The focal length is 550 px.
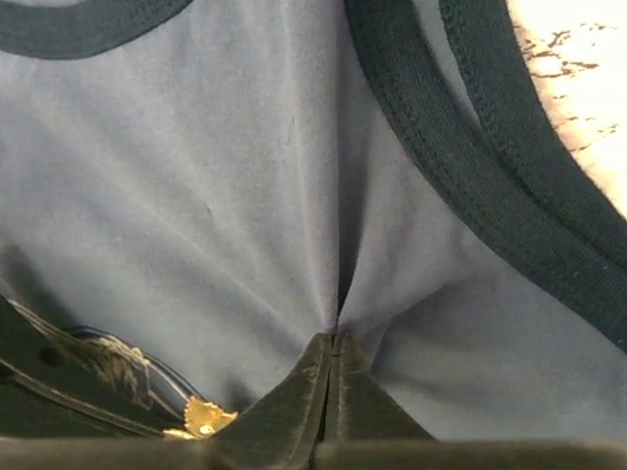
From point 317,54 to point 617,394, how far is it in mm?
113

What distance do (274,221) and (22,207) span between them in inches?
4.54

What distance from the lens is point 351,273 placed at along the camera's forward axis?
150 mm

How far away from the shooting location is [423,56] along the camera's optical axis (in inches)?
5.16

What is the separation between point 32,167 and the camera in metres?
0.213

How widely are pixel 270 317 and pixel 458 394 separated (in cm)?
6.2

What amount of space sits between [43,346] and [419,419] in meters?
0.129

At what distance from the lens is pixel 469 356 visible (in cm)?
14.4

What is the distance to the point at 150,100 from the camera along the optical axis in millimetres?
176

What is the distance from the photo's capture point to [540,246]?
0.125m

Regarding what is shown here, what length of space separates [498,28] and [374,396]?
0.277 ft

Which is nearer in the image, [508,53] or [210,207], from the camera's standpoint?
[508,53]

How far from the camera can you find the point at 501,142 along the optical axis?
0.126 metres

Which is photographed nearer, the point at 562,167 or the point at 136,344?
the point at 562,167

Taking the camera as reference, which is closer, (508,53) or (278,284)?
(508,53)

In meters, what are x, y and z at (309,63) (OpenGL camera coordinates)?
(-0.001, 0.043, -0.140)

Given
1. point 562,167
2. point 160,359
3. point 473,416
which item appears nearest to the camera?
point 562,167

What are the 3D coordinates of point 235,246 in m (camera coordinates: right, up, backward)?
(-0.024, -0.004, -0.172)

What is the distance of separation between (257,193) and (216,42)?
0.044 meters

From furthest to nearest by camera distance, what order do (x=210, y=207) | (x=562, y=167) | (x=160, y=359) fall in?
1. (x=160, y=359)
2. (x=210, y=207)
3. (x=562, y=167)

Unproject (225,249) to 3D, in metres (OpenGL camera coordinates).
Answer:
(-0.027, -0.005, -0.174)

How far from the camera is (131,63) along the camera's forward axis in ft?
0.582

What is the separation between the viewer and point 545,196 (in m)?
0.125
